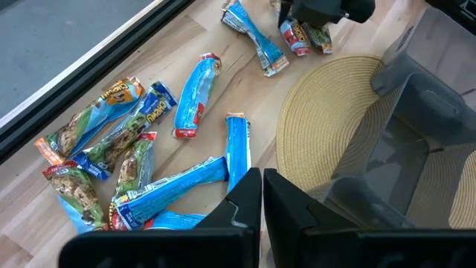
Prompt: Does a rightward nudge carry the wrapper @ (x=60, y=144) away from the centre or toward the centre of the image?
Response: Toward the centre.

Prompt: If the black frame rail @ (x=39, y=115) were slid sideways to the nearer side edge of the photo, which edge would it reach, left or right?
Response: Left.

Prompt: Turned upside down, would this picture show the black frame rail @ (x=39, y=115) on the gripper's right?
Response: Yes.

